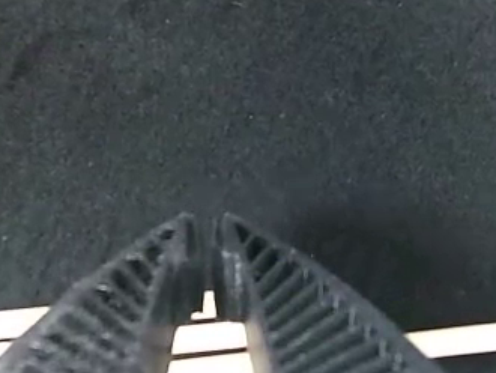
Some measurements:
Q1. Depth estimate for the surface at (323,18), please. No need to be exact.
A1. Close to 17 centimetres.

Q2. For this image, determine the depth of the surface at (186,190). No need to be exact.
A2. Somewhere near 16 centimetres.

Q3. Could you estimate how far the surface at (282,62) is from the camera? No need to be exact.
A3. It's roughly 17 centimetres from the lens.

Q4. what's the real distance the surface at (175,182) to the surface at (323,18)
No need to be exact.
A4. The distance is about 6 centimetres.

